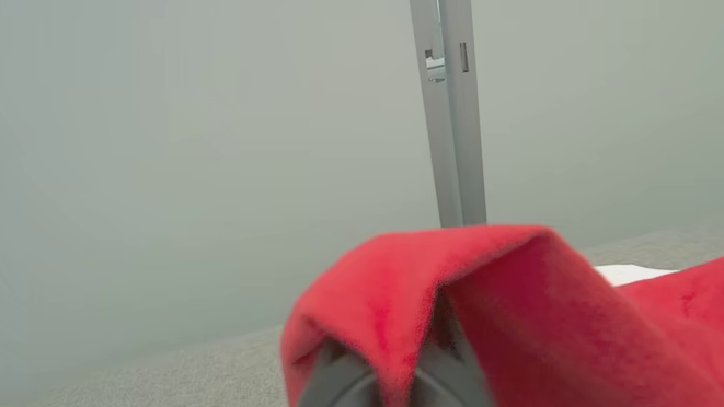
quick check: the spot at (110, 19) or the spot at (264, 406) closer to cam?
=> The spot at (264, 406).
quick check: the spot at (112, 327) or the spot at (245, 387) closer to cam?
=> The spot at (245, 387).
quick check: the spot at (32, 208) or the spot at (255, 382) closer to cam?
=> The spot at (255, 382).
what is distance between the spot at (32, 208) and the spot at (245, 387)
Measure in inches.
=> 16.8 in.
distance camera the spot at (256, 311)
Measure in inches.
=> 27.9 in.
